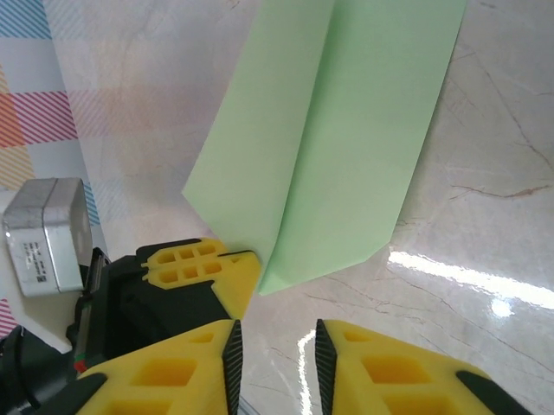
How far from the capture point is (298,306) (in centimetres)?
22.7

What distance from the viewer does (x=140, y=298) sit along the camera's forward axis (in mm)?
170

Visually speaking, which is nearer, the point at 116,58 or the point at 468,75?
the point at 468,75

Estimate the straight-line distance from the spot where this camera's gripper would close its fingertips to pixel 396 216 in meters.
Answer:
0.085

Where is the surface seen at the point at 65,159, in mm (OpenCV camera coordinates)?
(-393, -93, 638)

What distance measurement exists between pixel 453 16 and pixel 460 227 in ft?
0.248

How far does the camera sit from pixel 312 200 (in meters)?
0.187

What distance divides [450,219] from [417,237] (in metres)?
0.017

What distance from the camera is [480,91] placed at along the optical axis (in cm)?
11.4

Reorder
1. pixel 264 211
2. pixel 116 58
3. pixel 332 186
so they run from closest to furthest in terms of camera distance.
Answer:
pixel 332 186 → pixel 264 211 → pixel 116 58

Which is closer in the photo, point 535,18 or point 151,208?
point 535,18

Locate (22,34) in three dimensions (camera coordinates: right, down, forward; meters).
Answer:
(-0.425, -0.297, 0.573)

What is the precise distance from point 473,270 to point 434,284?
0.019 m

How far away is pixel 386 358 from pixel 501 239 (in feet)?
0.265

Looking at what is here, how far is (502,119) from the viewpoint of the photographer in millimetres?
111

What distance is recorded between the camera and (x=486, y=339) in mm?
135

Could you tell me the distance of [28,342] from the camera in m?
0.174

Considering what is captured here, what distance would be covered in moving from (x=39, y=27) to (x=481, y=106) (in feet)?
2.390

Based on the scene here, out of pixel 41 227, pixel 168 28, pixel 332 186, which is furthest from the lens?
pixel 168 28

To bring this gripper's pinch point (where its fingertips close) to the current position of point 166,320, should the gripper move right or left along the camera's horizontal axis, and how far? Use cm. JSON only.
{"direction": "left", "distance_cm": 5.4}

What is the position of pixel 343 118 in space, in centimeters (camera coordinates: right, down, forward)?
(3.3, -4.2, 15.9)

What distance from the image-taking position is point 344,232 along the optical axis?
176 millimetres

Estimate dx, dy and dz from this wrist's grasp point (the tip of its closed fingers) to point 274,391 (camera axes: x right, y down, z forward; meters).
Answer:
(0.000, 0.119, 0.192)

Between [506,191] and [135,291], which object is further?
[135,291]

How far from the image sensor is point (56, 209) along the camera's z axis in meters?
0.135

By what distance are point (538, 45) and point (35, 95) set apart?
0.720 m

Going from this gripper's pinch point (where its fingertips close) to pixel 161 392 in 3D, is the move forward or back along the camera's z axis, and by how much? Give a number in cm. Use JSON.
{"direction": "back", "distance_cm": 3.5}
